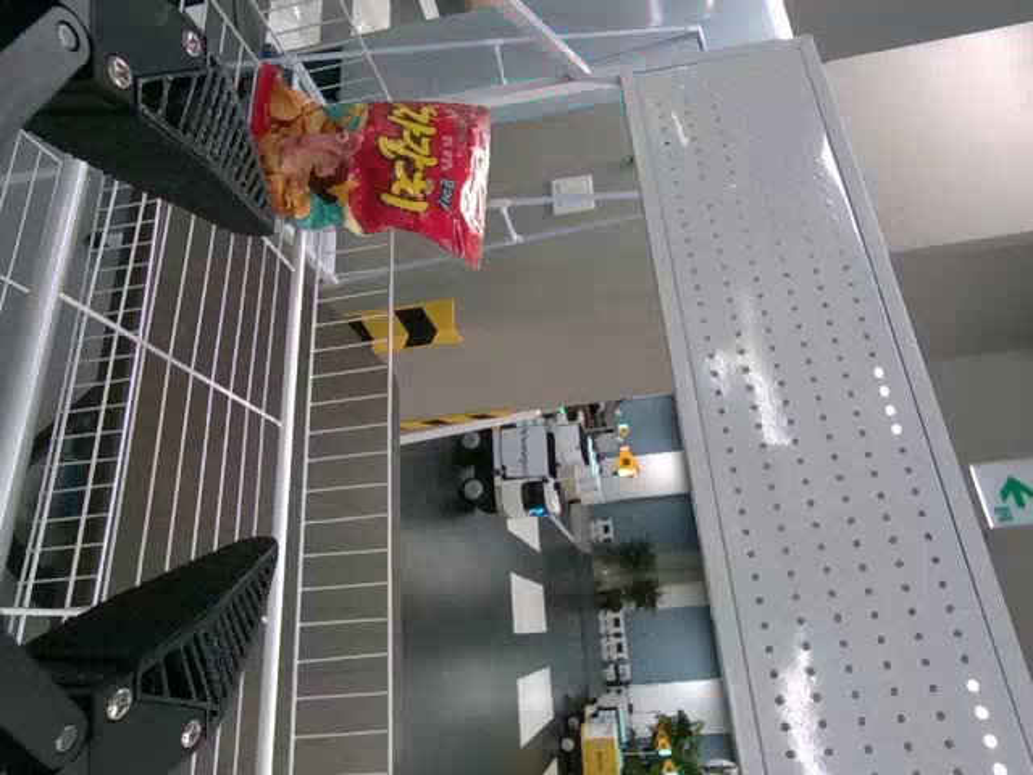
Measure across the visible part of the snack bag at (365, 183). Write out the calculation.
Real span ≈ 12.0 cm
Opposite edges: (356, 233), (382, 104)
Span in the image = √((382 - 356)² + (233 - 104)²) = 132 px
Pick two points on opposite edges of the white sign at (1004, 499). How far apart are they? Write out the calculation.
Real span ≈ 22.3 cm
Opposite edges: (1001, 461), (1007, 526)
Span in the image = √((1007 - 1001)² + (526 - 461)²) = 65 px
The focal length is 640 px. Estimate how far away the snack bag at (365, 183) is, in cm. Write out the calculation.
Distance = focal length × real span / span in the image = 640 × 12.0 / 132 = 58.2 cm
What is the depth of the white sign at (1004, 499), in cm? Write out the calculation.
Distance = focal length × real span / span in the image = 640 × 22.3 / 65 = 219.6 cm
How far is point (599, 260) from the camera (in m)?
1.746
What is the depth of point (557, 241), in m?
1.795
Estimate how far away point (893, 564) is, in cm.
44.9
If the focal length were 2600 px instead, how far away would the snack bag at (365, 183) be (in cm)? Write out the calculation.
Distance = focal length × real span / span in the image = 2600 × 12.0 / 132 = 236.4 cm
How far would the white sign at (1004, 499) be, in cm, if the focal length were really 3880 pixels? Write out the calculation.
Distance = focal length × real span / span in the image = 3880 × 22.3 / 65 = 1331.1 cm
